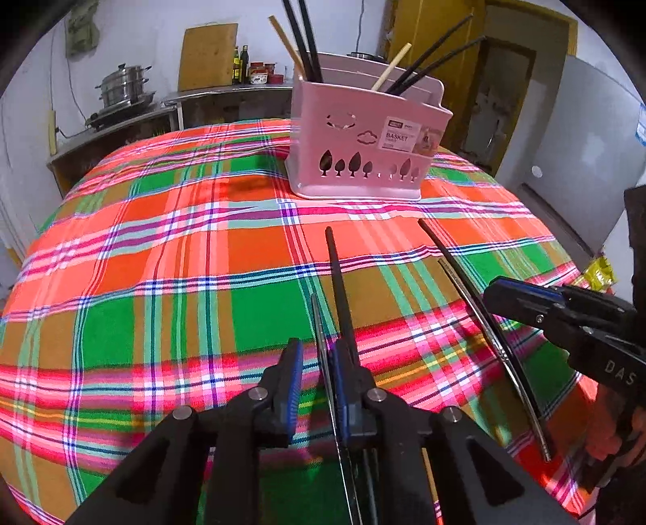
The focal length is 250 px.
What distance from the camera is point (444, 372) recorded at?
0.12 metres

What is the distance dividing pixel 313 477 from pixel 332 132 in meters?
0.23

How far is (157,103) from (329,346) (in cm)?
137.6

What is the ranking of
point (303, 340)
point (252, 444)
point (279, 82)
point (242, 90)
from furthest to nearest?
1. point (279, 82)
2. point (242, 90)
3. point (303, 340)
4. point (252, 444)

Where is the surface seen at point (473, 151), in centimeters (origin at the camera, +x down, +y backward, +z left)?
(-194.7, -279.0, -228.5)

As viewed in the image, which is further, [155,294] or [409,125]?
[409,125]

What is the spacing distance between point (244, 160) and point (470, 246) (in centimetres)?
26.3

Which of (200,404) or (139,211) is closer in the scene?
(200,404)

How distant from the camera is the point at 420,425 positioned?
66mm

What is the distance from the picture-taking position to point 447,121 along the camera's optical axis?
179mm

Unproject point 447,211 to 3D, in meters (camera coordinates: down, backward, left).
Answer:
(-0.079, -0.243, -0.142)

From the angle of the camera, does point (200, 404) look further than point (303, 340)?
No

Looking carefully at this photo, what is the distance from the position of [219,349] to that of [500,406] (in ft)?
0.56

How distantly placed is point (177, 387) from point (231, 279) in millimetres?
75

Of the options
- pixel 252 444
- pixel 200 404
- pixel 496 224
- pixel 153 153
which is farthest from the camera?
pixel 153 153

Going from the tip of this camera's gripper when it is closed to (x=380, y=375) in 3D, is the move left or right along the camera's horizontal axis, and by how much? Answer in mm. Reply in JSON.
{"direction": "right", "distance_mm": 32}

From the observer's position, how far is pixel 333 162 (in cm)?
20.4

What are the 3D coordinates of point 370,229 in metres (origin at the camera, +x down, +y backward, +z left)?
(-0.044, -0.199, -0.041)

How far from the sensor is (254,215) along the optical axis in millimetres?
191

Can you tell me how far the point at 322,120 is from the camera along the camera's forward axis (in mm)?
170

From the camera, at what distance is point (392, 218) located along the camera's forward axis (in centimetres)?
21.5

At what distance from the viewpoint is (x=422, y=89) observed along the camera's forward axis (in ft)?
0.61

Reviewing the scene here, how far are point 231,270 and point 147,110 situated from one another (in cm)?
118.1

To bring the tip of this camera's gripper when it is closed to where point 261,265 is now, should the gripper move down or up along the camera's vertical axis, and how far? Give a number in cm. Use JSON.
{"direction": "up", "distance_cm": 4.6}

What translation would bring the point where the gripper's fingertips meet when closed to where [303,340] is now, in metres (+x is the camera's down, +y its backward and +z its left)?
(-0.004, -0.001, 0.009)

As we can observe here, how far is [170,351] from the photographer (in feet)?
0.37

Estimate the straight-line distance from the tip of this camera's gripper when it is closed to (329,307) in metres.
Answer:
0.03
